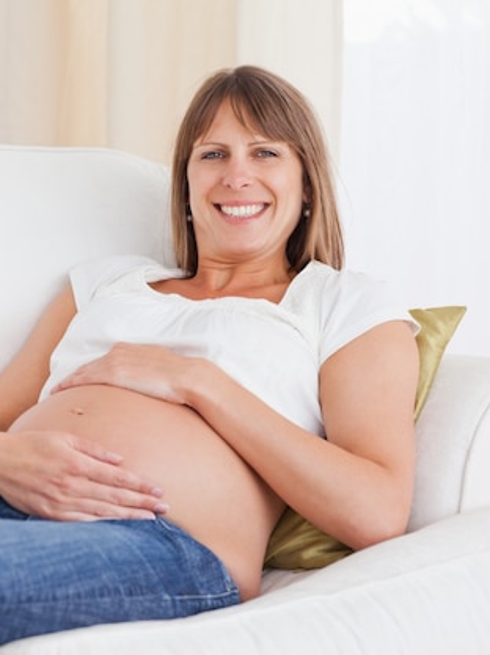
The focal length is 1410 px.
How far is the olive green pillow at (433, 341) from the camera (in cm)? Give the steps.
Opposite edges: (443, 306), (296, 571)
Actual span: about 36.4 cm
Span in the image = sqrt((443 - 296)^2 + (571 - 306)^2) = 303 px
Depth = focal length * actual span / span in the image = 1410 * 36.4 / 303 = 169.4 cm
